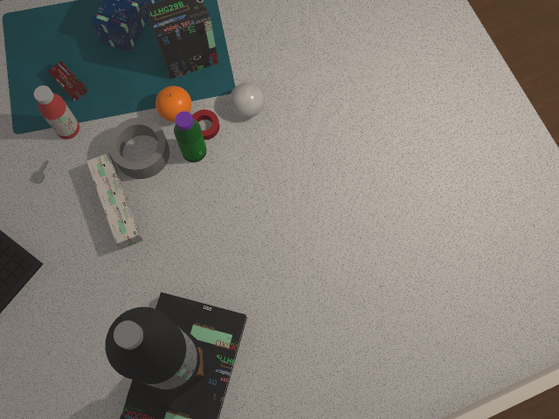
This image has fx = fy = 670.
I want to know how far the box located at (114,201) is from the camera. Answer in feet. Digits only.
Answer: 4.0
I want to know how far the bottle located at (56,113) is from the camera. Answer in feet. Digits only.
Answer: 3.9
I want to know how far the spot at pixel (36,214) is from the camera. Answer in feet. Digits only.
Answer: 4.1
